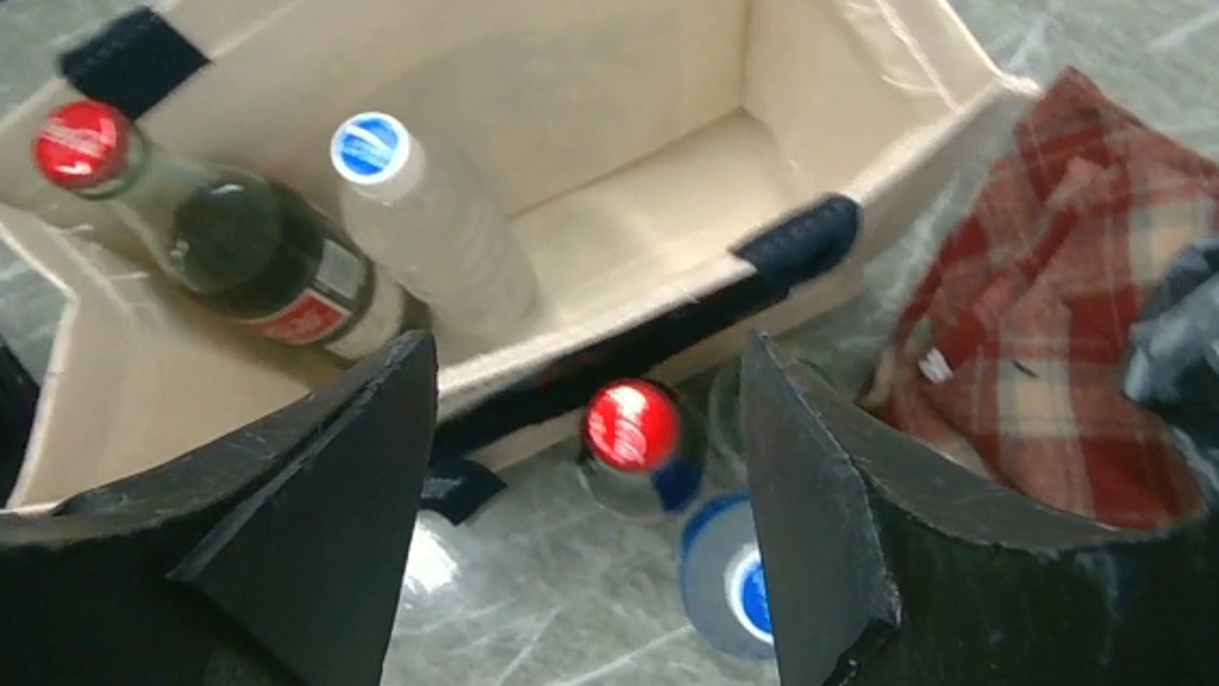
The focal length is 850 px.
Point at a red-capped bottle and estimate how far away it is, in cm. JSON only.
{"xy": [226, 231], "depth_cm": 30.7}
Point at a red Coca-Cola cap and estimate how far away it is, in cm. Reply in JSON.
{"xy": [633, 413], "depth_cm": 25.1}
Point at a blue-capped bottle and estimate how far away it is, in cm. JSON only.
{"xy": [418, 209], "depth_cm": 34.3}
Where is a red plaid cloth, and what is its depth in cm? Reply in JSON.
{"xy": [1000, 368], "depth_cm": 44.4}
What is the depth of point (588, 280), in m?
0.513
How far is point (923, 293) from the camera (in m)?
0.486
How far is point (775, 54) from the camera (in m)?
0.422
